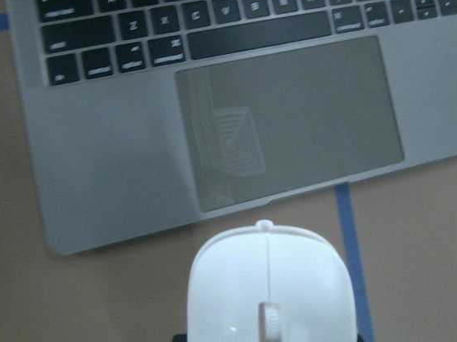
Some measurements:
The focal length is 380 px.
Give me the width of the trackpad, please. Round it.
roughly 9 cm
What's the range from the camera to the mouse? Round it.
roughly 13 cm
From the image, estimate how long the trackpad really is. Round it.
roughly 14 cm
